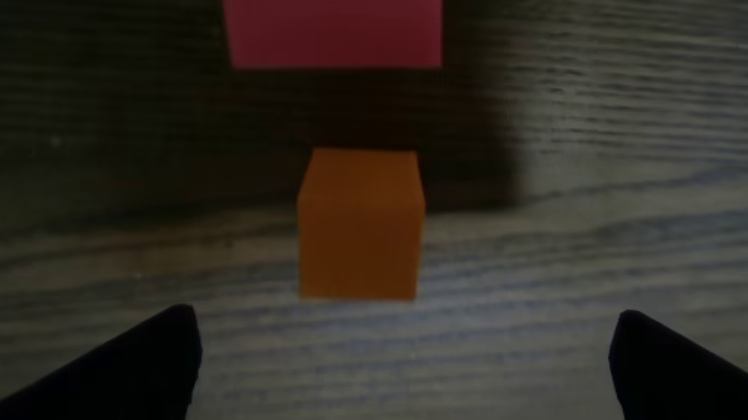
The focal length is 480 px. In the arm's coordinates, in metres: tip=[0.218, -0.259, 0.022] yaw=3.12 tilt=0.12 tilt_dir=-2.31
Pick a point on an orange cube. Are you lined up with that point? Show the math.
Orange cube: pixel (361, 223)
Where the gripper would land: (398, 311)
Gap right in the image ≈ -0.007 m
Gap up in the image ≈ 0.023 m
Image right, in the arm's axes = (cos(yaw), sin(yaw)) = (cos(3.12), sin(3.12)) = (-1.000, 0.022)
Image up, in the arm's axes = (-sin(yaw), cos(yaw)) = (-0.022, -1.000)
Move = gap right × image right + gap up × image up = -0.007 × (-1.000, 0.022) + 0.023 × (-0.022, -1.000) = (0.006, -0.023) m
Goal = tip + move = (0.218, -0.259) + (0.006, -0.023) = (0.224, -0.282) m
Distance to move = √(0.006² + (-0.023)²) = 0.024 m
Lined up (within 0.02 m)? 0.024 ≥ 0.02, so no
